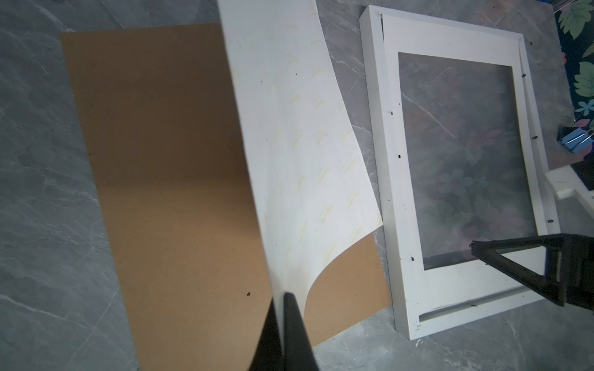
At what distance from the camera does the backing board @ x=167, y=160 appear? 23.7 centimetres.
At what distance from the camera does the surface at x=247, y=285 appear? 24.4 centimetres.
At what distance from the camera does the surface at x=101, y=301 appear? 20.9 centimetres.
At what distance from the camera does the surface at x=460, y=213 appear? 33.7 centimetres.
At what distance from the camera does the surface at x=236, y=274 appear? 24.2 centimetres.
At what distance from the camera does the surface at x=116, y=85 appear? 23.3 centimetres.
